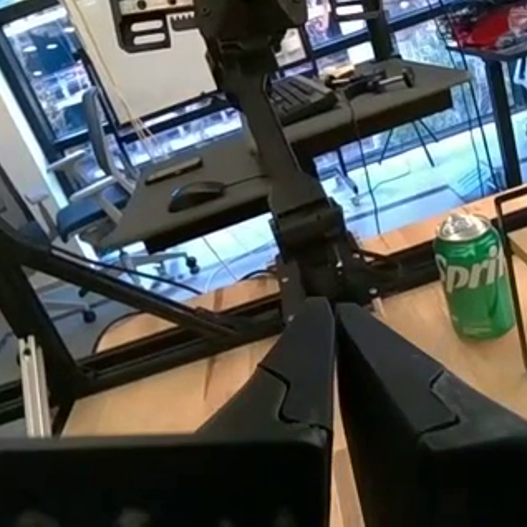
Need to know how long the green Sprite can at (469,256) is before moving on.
13.0 cm

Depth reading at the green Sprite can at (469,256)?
50.8 cm

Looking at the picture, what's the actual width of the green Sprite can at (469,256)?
6.1 cm

